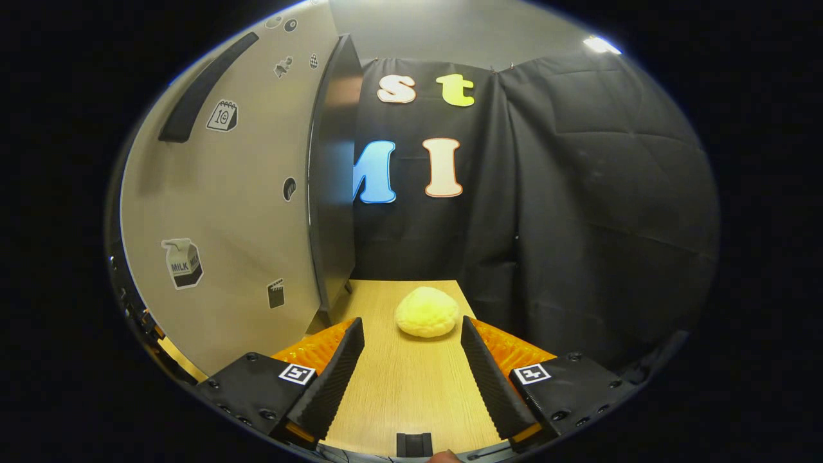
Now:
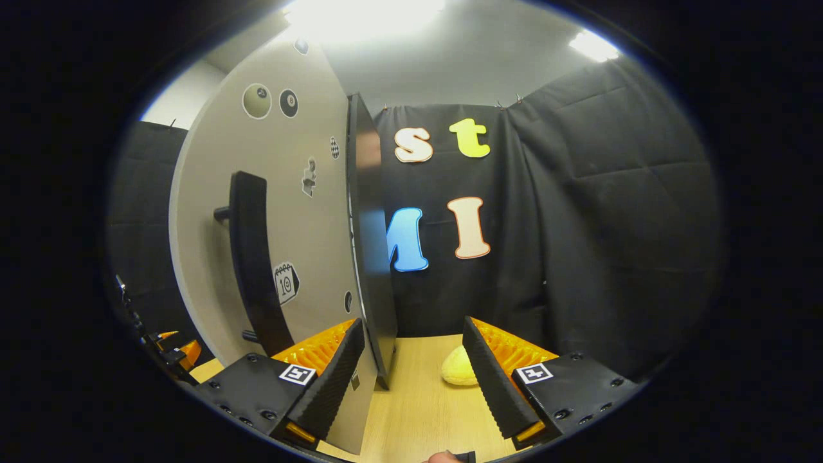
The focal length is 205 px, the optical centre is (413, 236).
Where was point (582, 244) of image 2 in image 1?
[561, 196]
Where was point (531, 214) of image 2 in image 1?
[509, 163]
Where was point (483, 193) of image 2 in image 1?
[461, 137]
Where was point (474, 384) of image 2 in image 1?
[432, 332]
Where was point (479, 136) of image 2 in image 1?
[466, 89]
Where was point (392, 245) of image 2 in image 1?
[359, 176]
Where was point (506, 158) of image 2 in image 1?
[490, 112]
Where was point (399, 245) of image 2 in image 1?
[367, 176]
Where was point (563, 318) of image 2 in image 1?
[536, 276]
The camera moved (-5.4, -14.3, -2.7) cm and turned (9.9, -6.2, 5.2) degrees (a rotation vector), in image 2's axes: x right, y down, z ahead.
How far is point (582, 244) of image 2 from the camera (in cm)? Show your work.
Same point in image 1: (561, 196)
Lens distortion: too large to triangulate
Depth ≈ 56.2 cm
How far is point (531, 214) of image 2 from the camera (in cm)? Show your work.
Same point in image 1: (509, 163)
Lens distortion: too large to triangulate
Depth ≈ 76.0 cm
